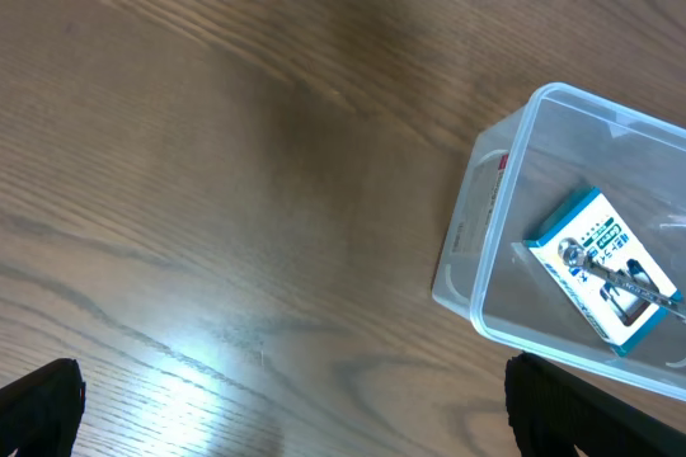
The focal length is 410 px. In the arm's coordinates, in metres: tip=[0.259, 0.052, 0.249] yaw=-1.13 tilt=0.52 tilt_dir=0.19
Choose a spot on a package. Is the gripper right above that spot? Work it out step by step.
Package: at (623, 316)
Going straight down, the gripper lands at: (264, 283)
Error right in the picture: about 0.315 m
Error up in the picture: about -0.028 m
Picture right, in the arm's axes = (cos(yaw), sin(yaw)) = (cos(-1.13), sin(-1.13)) = (0.427, -0.904)
Picture up, in the arm's axes = (-sin(yaw), cos(yaw)) = (0.904, 0.427)
Move = error right * picture right + error up * picture up = 0.315 * (0.427, -0.904) + (-0.028) * (0.904, 0.427) = (0.109, -0.297) m
Target = tip + move = (0.259, 0.052) + (0.109, -0.297) = (0.368, -0.245) m
Distance to move = sqrt(0.109^2 + (-0.297)^2) = 0.316 m
Lined up (within 0.02 m)? 0.316 >= 0.02, so no
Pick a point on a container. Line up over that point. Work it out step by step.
Container: at (577, 141)
Going straight down, the gripper lands at: (264, 283)
Error right in the picture: about 0.277 m
Error up in the picture: about 0.128 m
Picture right, in the arm's axes = (cos(yaw), sin(yaw)) = (cos(-1.13), sin(-1.13)) = (0.427, -0.904)
Picture up, in the arm's axes = (-sin(yaw), cos(yaw)) = (0.904, 0.427)
Move = error right * picture right + error up * picture up = 0.277 * (0.427, -0.904) + 0.128 * (0.904, 0.427) = (0.234, -0.196) m
Target = tip + move = (0.259, 0.052) + (0.234, -0.196) = (0.493, -0.144) m
Distance to move = sqrt(0.234^2 + (-0.196)^2) = 0.305 m
Lined up before moving (within 0.02 m)? 0.305 >= 0.02, so no
